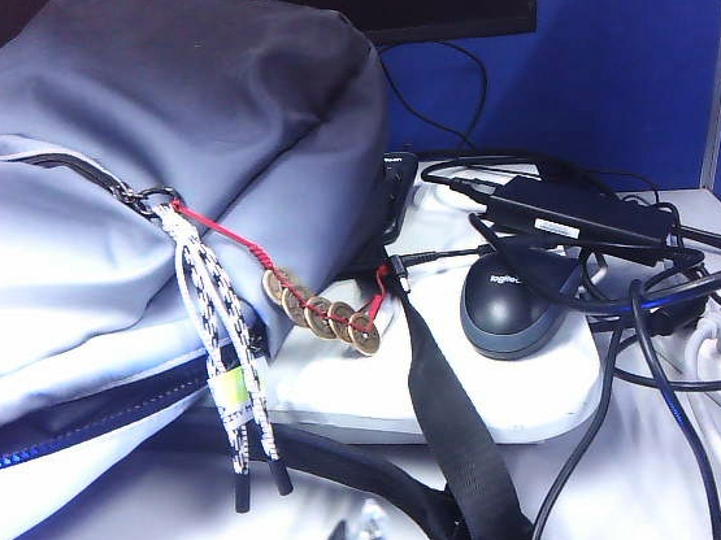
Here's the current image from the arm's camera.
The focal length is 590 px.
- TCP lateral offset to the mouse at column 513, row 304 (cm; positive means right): 6
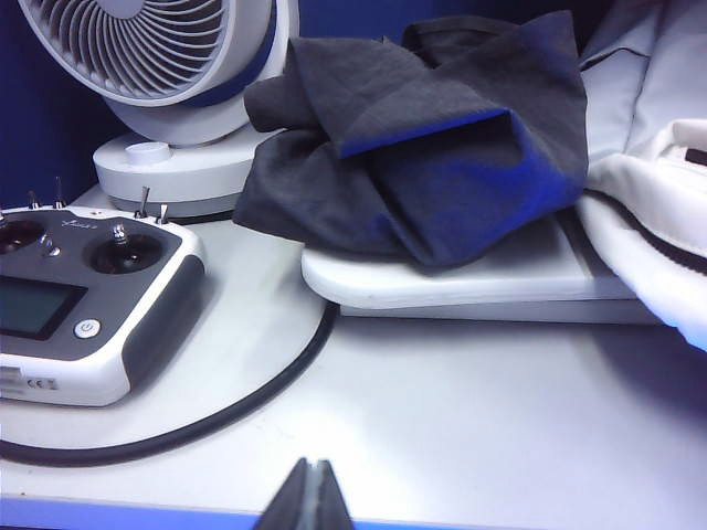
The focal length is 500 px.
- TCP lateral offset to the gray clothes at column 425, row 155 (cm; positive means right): 4
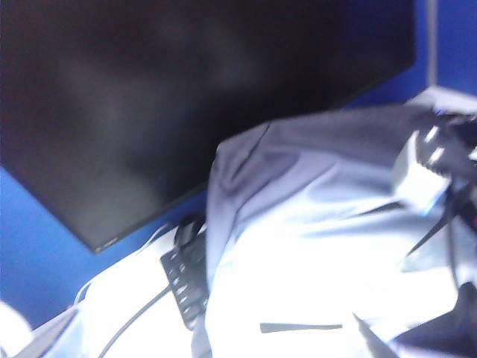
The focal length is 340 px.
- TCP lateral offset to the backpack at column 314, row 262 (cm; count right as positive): 8
